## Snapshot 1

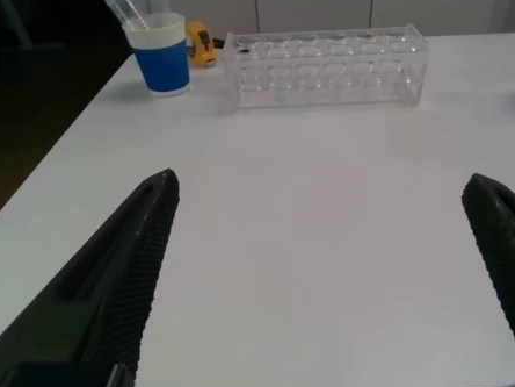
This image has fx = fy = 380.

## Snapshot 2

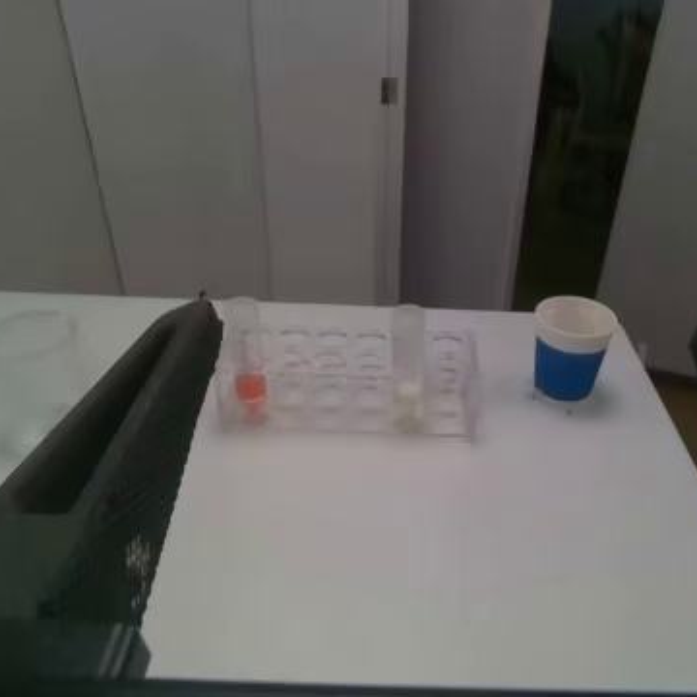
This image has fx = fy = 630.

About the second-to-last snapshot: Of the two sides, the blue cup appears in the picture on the left.
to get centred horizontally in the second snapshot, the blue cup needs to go left.
